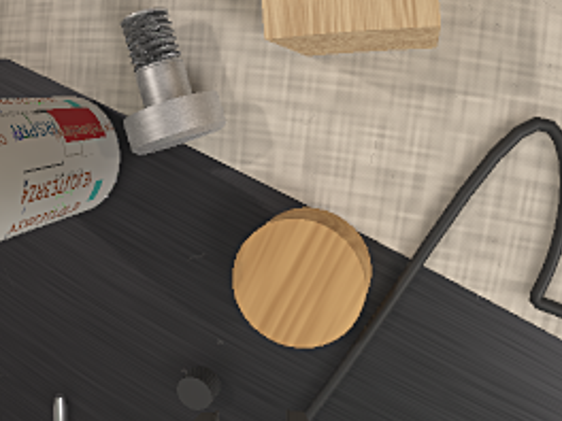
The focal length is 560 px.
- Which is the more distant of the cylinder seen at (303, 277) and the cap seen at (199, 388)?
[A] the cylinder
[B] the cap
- [B] the cap
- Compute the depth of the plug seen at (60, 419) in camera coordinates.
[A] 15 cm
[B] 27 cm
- [B] 27 cm
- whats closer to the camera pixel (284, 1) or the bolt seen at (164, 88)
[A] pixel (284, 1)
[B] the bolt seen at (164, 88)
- [A] pixel (284, 1)
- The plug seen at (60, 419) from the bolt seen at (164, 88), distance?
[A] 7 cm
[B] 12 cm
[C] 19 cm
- [C] 19 cm
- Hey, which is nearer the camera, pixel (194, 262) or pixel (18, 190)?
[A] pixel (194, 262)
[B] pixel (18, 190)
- [B] pixel (18, 190)
